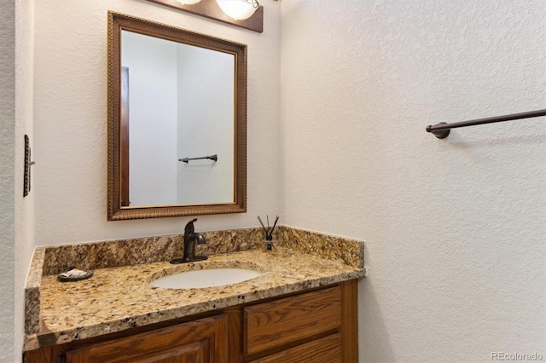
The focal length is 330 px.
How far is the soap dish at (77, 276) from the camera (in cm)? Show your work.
Edges: (57, 276), (93, 273)
Physical span: about 12.9 cm
Apparent span = sqrt((93 - 57)^2 + (276 - 273)^2) = 36 px
Distance from the camera = focal length * physical span / apparent span = 330 * 12.9 / 36 = 118.2 cm
